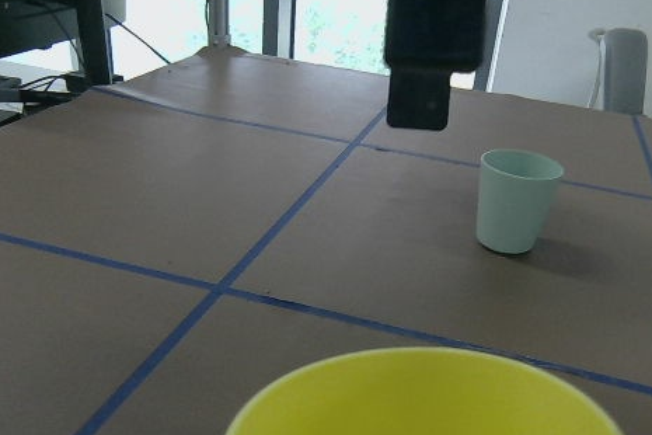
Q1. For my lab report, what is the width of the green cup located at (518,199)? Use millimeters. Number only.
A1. 67

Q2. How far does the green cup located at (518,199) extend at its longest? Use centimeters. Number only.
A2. 10.6

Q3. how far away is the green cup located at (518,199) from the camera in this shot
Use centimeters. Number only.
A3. 60.6

